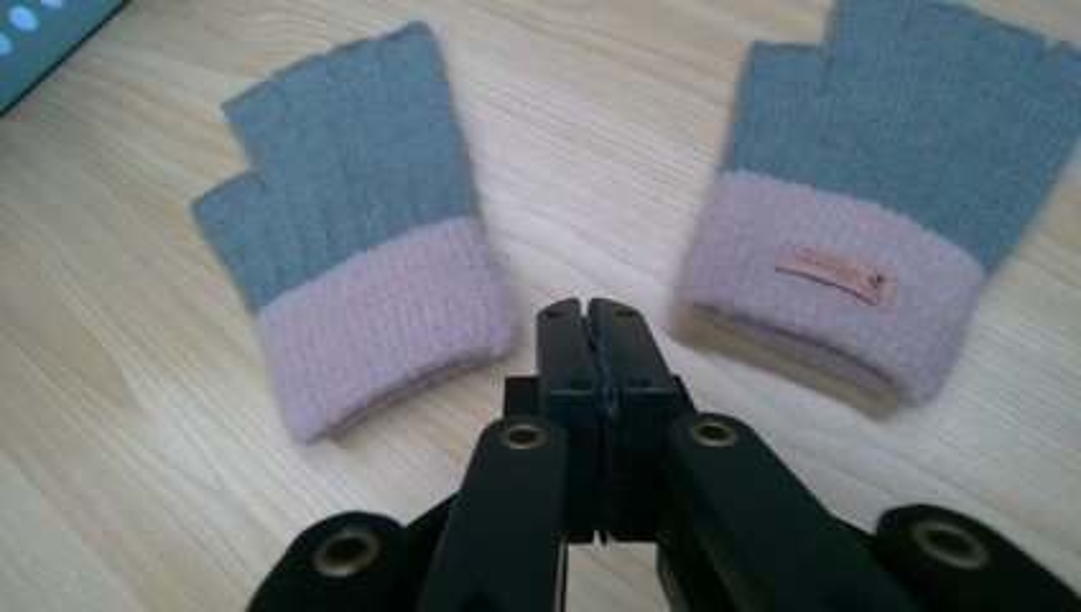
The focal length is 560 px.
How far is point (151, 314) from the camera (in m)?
0.206
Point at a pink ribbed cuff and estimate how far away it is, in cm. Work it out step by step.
Pixel: (383, 325)
Endpoints: (271, 376), (496, 273)
Apparent size = √((496 − 271)² + (376 − 273)²) = 247 px
Physical size ≈ 8.3 cm
Depth = focal length × physical size ÷ apparent size = 560 × 8.3 ÷ 247 = 18.8 cm
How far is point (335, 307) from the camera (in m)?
0.192
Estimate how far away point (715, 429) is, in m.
0.074
